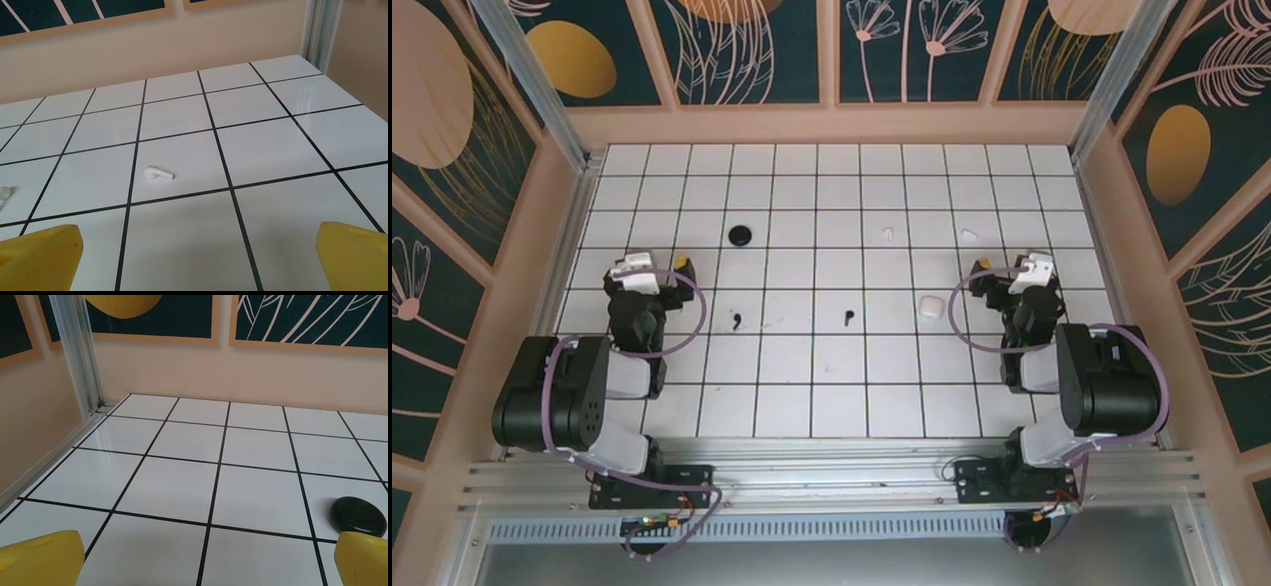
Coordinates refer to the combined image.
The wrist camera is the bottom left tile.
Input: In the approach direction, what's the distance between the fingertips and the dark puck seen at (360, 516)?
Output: approx. 12.1 cm
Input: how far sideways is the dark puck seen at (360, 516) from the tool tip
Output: right by 14.6 cm
